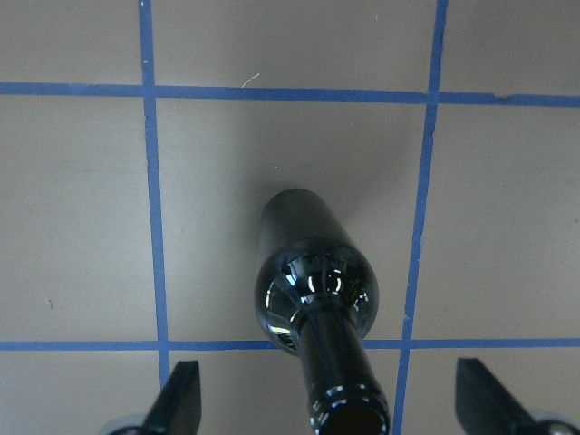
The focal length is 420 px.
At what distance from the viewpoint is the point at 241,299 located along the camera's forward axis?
0.402 m

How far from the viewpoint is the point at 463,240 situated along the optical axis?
397 millimetres

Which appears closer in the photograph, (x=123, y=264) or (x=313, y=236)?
(x=313, y=236)

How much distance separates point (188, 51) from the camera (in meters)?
0.344

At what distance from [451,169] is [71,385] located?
424 millimetres

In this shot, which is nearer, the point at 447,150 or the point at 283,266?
the point at 283,266

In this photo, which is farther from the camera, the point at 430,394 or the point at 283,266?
the point at 430,394

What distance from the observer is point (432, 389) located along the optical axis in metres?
0.438

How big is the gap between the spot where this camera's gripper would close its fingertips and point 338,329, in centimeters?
2.7

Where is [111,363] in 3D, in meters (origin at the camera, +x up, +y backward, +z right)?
(-0.146, -0.414, -0.181)

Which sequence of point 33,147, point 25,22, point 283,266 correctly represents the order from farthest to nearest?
point 33,147 > point 25,22 > point 283,266

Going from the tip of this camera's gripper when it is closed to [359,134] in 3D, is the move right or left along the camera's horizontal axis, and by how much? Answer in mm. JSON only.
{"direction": "right", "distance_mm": 45}

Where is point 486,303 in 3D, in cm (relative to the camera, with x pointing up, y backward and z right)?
(-8.6, -41.5, 19.0)

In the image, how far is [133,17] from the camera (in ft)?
1.102

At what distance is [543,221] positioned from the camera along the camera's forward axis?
1.299 feet

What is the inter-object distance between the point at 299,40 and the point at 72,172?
225 millimetres

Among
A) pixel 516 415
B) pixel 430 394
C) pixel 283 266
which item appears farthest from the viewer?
pixel 430 394

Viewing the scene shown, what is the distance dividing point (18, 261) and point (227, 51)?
26.9cm

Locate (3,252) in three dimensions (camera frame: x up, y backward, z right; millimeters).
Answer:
(-33, -380, -265)

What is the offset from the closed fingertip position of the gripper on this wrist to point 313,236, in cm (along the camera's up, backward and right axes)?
(4.7, -7.6, -0.1)

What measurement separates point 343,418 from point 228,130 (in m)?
0.268

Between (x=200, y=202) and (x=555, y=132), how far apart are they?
325 mm

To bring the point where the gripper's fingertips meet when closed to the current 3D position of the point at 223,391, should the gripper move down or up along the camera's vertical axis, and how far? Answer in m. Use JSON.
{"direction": "down", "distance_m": 0.120}

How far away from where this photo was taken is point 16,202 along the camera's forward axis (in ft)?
1.211

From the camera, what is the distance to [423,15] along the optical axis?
345 millimetres

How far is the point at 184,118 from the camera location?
1.173ft

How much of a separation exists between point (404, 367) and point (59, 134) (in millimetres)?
392
